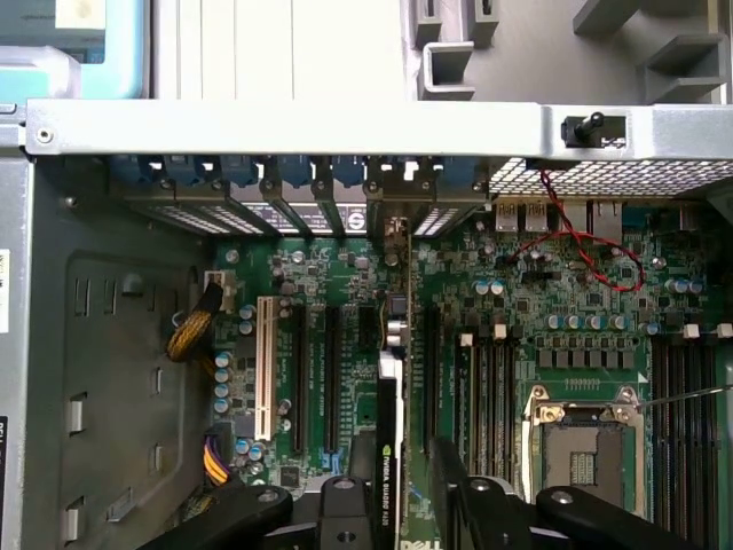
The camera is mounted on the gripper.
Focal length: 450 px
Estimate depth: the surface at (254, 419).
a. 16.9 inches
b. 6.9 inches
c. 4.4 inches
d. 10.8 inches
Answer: d.
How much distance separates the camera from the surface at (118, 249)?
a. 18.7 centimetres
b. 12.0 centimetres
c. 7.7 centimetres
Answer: a.
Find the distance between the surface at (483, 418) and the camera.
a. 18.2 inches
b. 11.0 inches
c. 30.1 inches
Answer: b.
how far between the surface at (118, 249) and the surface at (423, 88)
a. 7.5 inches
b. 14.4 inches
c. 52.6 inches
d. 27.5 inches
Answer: a.
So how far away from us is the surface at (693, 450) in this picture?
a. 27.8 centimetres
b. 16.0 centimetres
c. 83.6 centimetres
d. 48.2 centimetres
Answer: a.
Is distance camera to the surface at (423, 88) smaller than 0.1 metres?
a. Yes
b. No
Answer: b.
